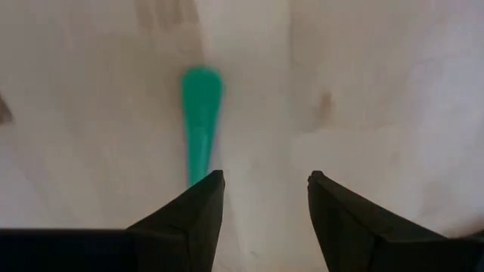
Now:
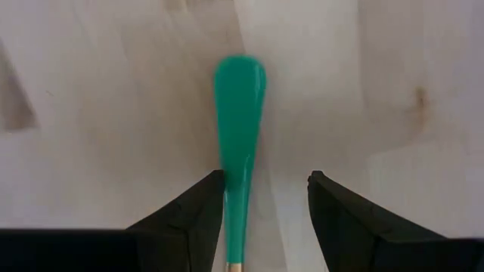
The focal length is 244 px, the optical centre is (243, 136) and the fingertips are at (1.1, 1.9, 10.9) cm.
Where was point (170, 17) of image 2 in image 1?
[145, 33]
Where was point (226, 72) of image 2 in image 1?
[192, 81]
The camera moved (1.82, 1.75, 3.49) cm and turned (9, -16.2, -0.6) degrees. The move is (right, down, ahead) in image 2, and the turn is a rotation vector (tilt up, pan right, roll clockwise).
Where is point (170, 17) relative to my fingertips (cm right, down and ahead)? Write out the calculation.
Match in image 1: (145, 33)
Lens distortion: small
Corrected for the turn = (145, 33) rotated by (-9, 16.2, 0.6) degrees = (222, 80)
Shift in y = 80 - 17 = 63 px
Pixels from centre = 80 - 136 = -56 px
Depth = (focal length × move down - pixels from centre × move ahead) / shift = (244 × 1.75 - (-56) × 3.49) / 63 = (427 - (-195.44)) / 63 = 622.44 / 63 = 9.9 cm
Right of the camera = (x - centre x) × depth / focal length = (170 - 243) × 9.9 / 244 = -3.0 cm
Down from the camera = (y - centre y) × depth / focal length = (17 - 136) × 9.9 / 244 = -4.8 cm
From the fingertips = (right, down, depth) - fingertips = (-3.0, -4.8, 9.9) - (1.1, 1.9, 10.9) = (-4.1, -6.7, -1.0) cm
If I closed now, would that point be between the fingertips? no
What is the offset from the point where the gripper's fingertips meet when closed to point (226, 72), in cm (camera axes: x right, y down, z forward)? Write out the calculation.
Match in image 1: (192, 81)
Lens distortion: small
Corrected for the turn = (192, 81) rotated by (-9, 16.2, 0.6) degrees = (263, 121)
Shift in y = 121 - 72 = 49 px
Pixels from centre = 121 - 136 = -15 px
Depth = (focal length × move down - pixels from centre × move ahead) / shift = (244 × 1.75 - (-15) × 3.49) / 49 = (427 - (-52.35)) / 49 = 479.35 / 49 = 9.8 cm
Right of the camera = (x - centre x) × depth / focal length = (226 - 243) × 9.8 / 244 = -0.7 cm
Down from the camera = (y - centre y) × depth / focal length = (72 - 136) × 9.8 / 244 = -2.6 cm
From the fingertips = (right, down, depth) - fingertips = (-0.7, -2.6, 9.8) - (1.1, 1.9, 10.9) = (-1.8, -4.5, -1.1) cm
If I closed now, would that point be between the fingertips? no
